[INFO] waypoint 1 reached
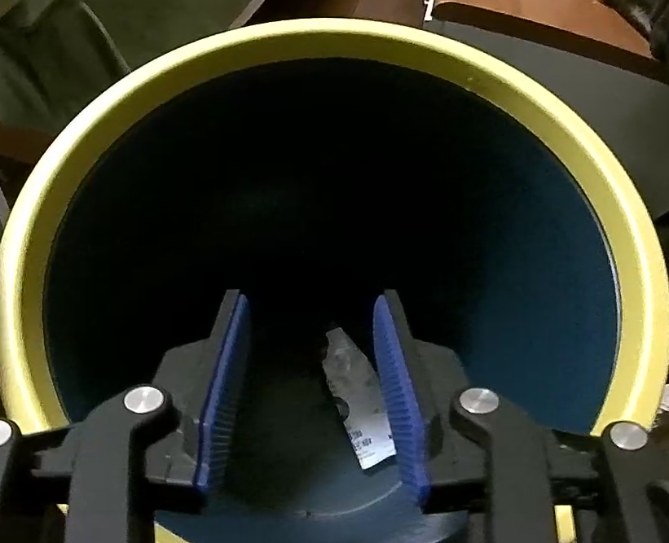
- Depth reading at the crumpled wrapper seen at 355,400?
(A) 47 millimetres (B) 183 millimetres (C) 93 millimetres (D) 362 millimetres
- (D)
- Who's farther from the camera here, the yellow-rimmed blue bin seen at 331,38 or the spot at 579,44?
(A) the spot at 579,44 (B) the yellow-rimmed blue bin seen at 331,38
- (A)
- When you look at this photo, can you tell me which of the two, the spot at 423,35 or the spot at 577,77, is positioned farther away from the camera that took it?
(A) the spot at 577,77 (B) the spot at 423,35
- (A)
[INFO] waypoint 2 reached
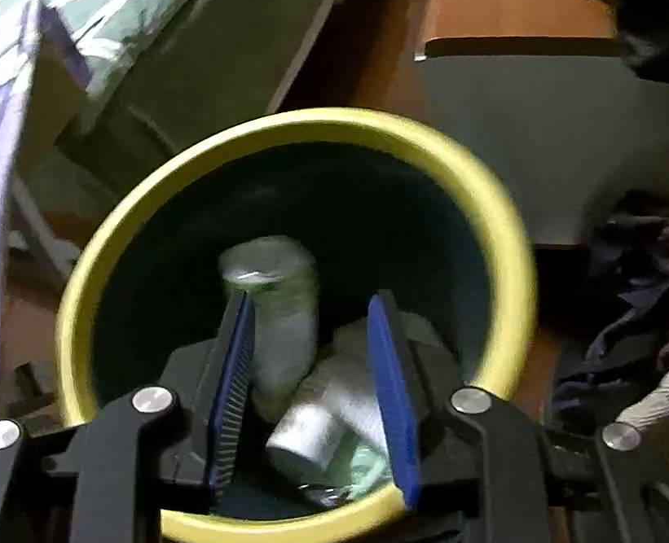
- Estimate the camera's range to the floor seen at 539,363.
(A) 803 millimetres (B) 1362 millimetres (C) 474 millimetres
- (A)
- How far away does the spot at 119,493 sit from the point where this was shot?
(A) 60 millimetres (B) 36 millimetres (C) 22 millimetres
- (A)
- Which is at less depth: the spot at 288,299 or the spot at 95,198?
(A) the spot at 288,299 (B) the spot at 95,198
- (A)
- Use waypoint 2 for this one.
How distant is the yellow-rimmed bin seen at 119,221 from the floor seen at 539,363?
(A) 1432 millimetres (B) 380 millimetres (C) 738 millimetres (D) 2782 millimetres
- (C)
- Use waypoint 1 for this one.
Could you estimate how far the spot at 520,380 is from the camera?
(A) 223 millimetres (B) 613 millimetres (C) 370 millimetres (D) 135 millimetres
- (A)
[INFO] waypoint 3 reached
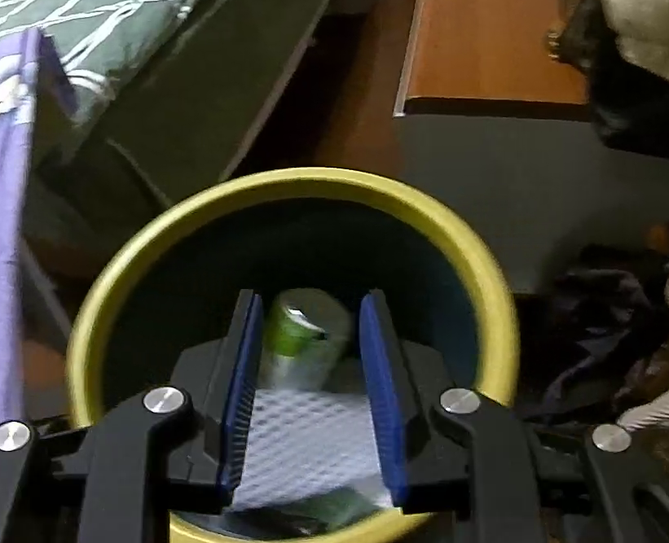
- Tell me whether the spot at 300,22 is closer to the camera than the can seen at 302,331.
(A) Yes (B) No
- (B)
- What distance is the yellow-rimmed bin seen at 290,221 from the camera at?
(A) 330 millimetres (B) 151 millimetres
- (A)
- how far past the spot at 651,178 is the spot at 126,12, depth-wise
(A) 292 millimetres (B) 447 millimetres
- (A)
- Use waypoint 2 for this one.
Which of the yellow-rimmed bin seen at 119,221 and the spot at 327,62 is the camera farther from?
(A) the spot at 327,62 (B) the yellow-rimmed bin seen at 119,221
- (A)
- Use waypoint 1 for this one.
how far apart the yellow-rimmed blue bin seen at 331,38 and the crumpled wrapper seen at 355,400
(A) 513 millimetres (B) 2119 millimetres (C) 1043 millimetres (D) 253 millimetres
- (D)
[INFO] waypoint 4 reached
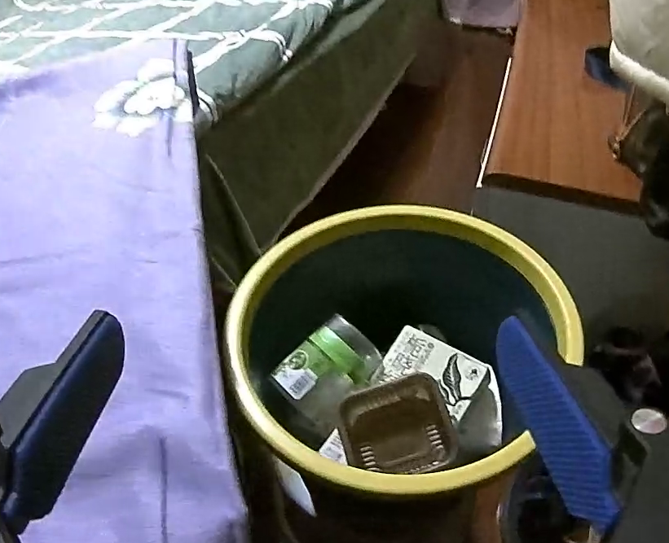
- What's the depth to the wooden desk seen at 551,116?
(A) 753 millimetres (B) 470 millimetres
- (A)
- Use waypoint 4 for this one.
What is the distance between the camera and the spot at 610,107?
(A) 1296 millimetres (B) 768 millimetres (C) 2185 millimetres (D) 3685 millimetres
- (B)
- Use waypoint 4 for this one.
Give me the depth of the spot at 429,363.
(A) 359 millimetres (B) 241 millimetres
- (A)
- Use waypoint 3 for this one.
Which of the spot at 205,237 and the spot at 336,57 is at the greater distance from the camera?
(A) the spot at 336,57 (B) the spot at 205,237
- (A)
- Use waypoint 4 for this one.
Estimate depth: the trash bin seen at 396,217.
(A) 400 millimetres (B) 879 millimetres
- (A)
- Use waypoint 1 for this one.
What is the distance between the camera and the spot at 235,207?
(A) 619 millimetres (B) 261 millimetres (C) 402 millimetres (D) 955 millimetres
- (B)
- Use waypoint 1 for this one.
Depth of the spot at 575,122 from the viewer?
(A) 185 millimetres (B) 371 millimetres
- (A)
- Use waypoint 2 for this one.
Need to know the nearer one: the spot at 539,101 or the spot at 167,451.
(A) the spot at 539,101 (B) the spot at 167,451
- (B)
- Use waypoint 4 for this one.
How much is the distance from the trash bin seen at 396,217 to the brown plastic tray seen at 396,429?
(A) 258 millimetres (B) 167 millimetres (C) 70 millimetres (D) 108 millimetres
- (B)
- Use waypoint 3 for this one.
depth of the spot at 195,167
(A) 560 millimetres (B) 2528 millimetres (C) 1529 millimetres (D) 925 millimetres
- (D)
